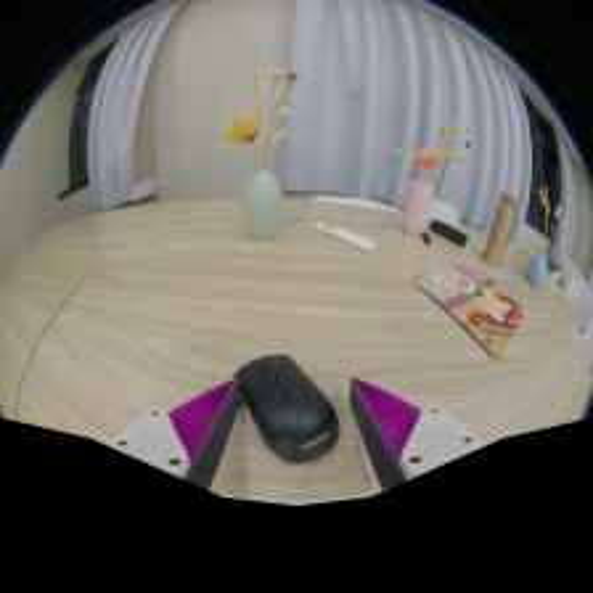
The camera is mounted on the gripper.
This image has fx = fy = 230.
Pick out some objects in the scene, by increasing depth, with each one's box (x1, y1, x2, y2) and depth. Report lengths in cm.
black computer mouse: [236, 355, 339, 463]; 13.8 cm
yellow flower: [225, 114, 259, 146]; 29.8 cm
colorful illustrated booklet: [413, 262, 522, 357]; 33.9 cm
light green vase: [244, 169, 283, 241]; 37.4 cm
pink flower: [416, 148, 442, 169]; 38.0 cm
white remote control: [315, 222, 376, 251]; 47.1 cm
pink vase: [402, 180, 434, 236]; 48.4 cm
white chair: [432, 199, 461, 228]; 100.5 cm

